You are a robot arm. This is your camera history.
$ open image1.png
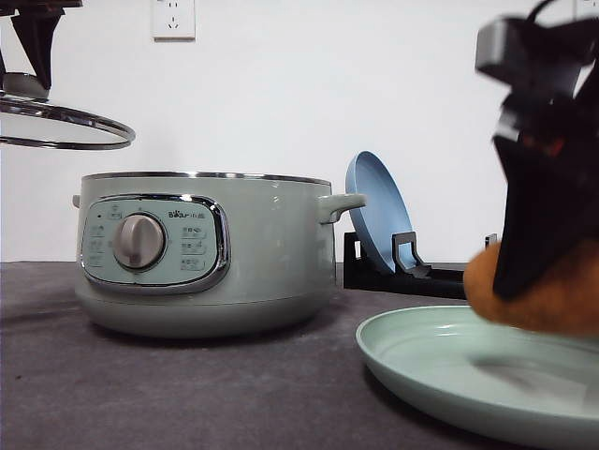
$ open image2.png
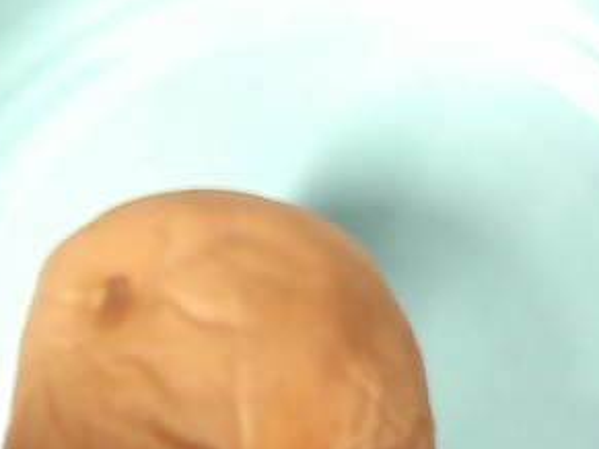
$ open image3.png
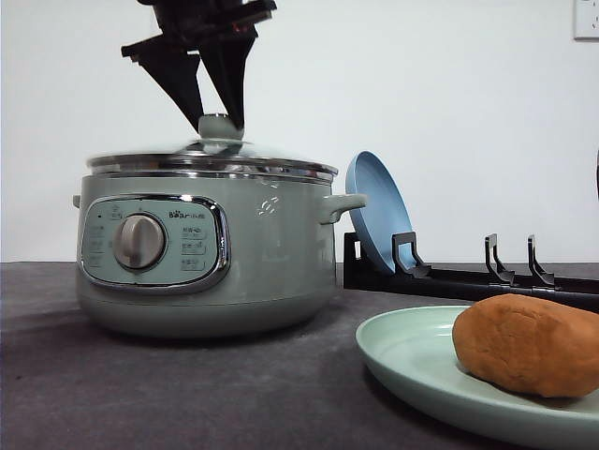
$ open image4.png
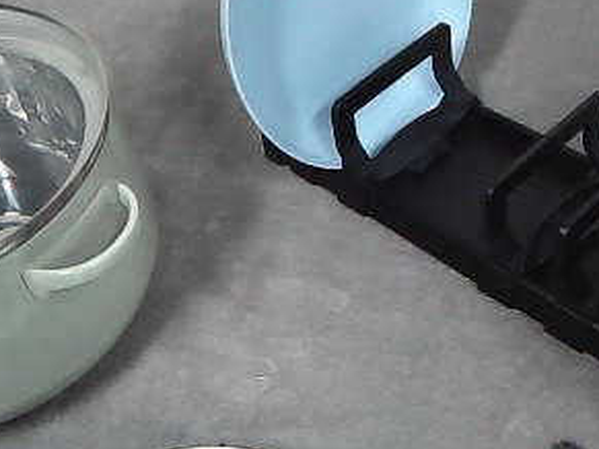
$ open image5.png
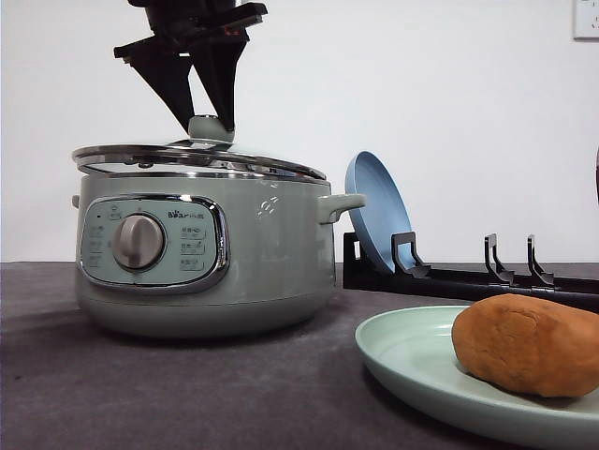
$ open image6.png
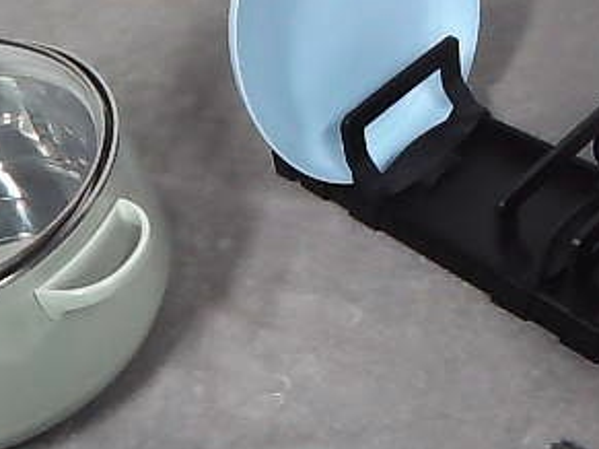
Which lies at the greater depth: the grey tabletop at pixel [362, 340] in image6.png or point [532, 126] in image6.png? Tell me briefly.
Point [532, 126] in image6.png sits farther back.

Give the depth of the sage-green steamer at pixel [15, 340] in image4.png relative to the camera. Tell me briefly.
It's 47.0cm away.

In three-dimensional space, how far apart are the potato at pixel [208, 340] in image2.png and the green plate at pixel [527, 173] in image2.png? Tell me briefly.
Roughly 10.2cm in a straight line.

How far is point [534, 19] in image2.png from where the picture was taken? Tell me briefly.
Roughly 17.8cm from the viewpoint.

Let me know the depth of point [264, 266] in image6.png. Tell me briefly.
Roughly 60.7cm.

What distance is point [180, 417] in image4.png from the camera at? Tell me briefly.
It's 52.5cm away.

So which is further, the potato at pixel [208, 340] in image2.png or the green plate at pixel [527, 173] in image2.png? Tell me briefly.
The green plate is further.

